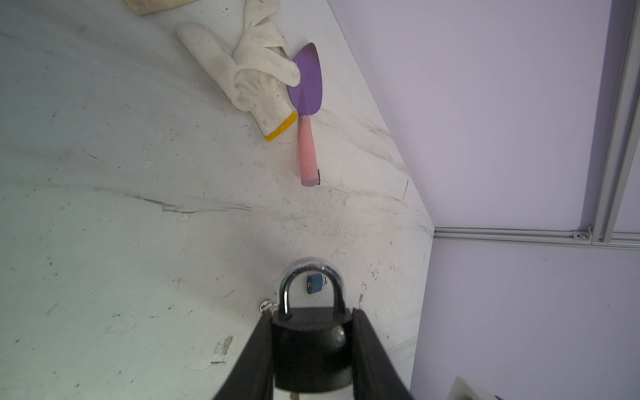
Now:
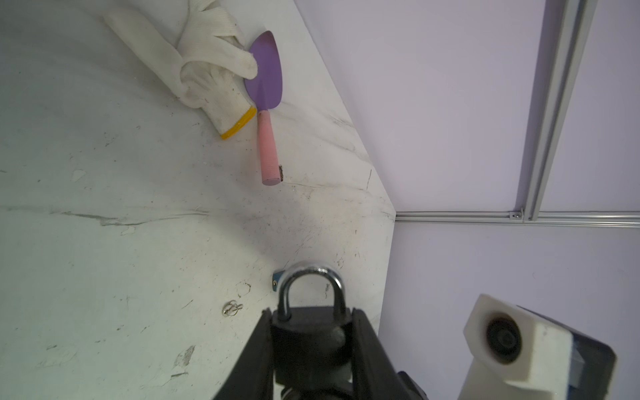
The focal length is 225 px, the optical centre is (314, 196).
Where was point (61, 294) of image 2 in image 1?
[127, 268]
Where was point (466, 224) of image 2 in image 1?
[518, 243]
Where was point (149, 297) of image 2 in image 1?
[196, 282]
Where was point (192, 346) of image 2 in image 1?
[230, 336]
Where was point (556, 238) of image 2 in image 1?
out of view
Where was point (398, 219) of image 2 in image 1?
[437, 235]
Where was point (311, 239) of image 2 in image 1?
[346, 245]
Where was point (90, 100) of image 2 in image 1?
[161, 101]
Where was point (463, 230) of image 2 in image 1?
[514, 250]
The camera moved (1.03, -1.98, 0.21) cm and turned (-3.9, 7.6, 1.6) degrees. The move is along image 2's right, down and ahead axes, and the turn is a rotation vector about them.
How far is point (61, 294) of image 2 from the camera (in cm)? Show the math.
Same point in image 1: (127, 268)
Lens distortion: small
Corrected for the turn = (127, 268) rotated by (3.9, -7.6, -1.6) degrees = (77, 266)
Parallax in y = 266 − 294 = -28 px
Pixels from centre = 266 − 196 = 70 px
Depth = (focal length × move down − pixels from centre × move ahead) ÷ parallax = (225 × (-1.98) − 70 × 0.21) ÷ (-28) = (-445.5 − 14.7) ÷ (-28) = -460.2 ÷ (-28) = 16.4 cm
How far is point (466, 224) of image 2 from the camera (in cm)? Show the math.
Same point in image 1: (518, 243)
Lens distortion: small
Corrected for the turn = (518, 243) rotated by (3.9, -7.6, -1.6) degrees = (468, 219)
Parallax in y = 219 − 224 = -5 px, too small to triangulate
Depth by eye ≈ 77.8 cm
